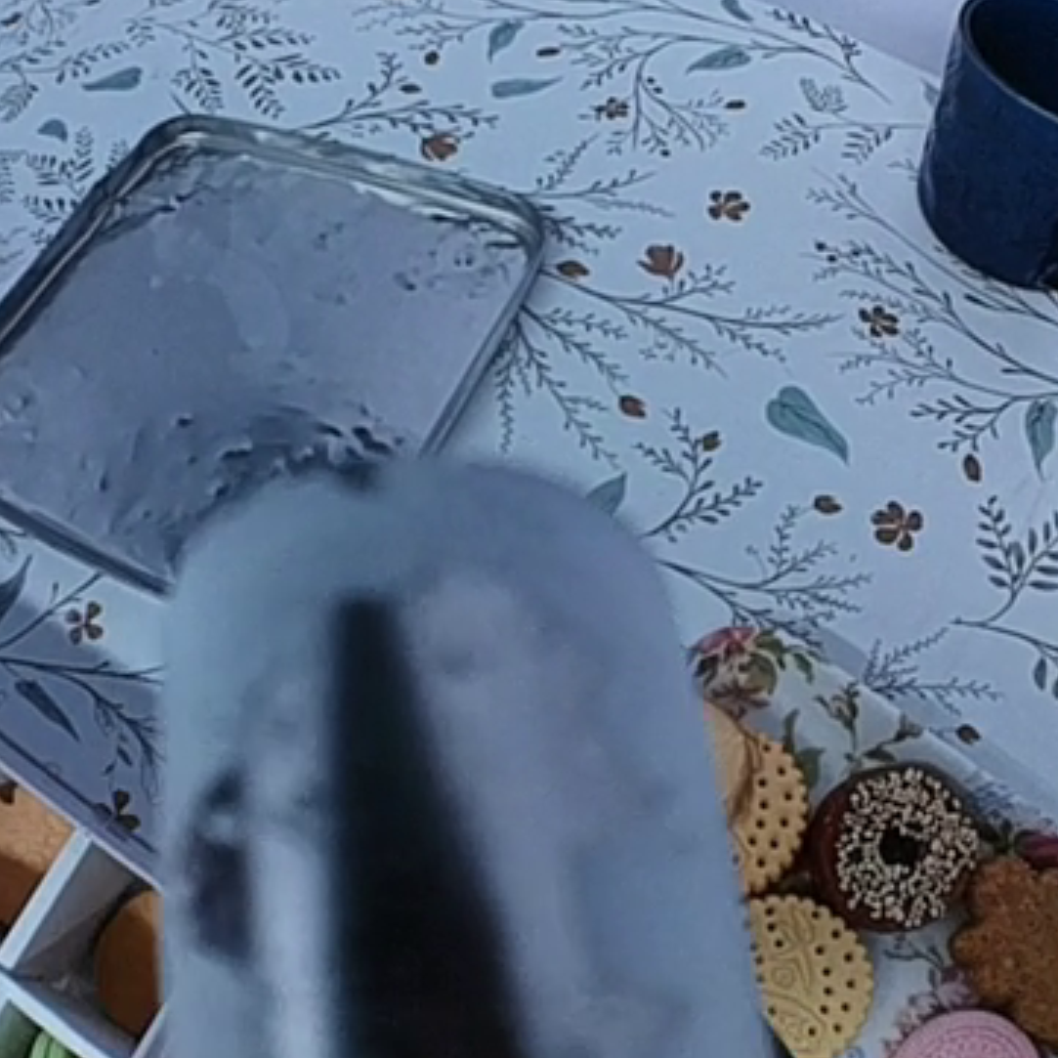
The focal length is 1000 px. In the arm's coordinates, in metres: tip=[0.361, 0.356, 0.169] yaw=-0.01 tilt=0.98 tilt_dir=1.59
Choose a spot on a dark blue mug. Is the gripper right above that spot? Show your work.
Dark blue mug: pixel (1038, 221)
Where the gripper would land: (560, 1007)
Offset right in the image ≈ 0.175 m
Offset up in the image ≈ 0.229 m
Image right, in the arm's axes = (cos(yaw), sin(yaw)) = (cos(-0.01), sin(-0.01)) = (1.000, -0.010)
Image up, in the arm's axes = (-sin(yaw), cos(yaw)) = (0.010, 1.000)
Move = offset right × image right + offset up × image up = 0.175 × (1.000, -0.010) + 0.229 × (0.010, 1.000) = (0.177, 0.227) m
New position = tip + move = (0.361, 0.356) + (0.177, 0.227) = (0.538, 0.583) m
Distance to move = √(0.177² + 0.227²) = 0.288 m
Lined up (within 0.02 m)? 0.288 ≥ 0.02, so no
